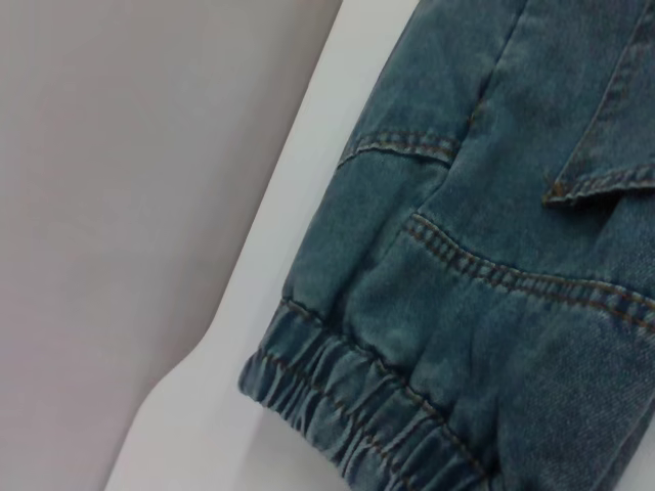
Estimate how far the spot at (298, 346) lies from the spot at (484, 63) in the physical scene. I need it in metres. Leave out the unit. 0.163
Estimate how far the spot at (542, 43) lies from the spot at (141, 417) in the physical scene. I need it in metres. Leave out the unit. 0.269
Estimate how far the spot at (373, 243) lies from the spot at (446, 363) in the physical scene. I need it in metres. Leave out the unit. 0.063
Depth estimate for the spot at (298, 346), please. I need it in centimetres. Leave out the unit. 26.7
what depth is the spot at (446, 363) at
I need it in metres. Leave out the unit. 0.256
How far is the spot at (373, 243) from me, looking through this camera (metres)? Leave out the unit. 0.282
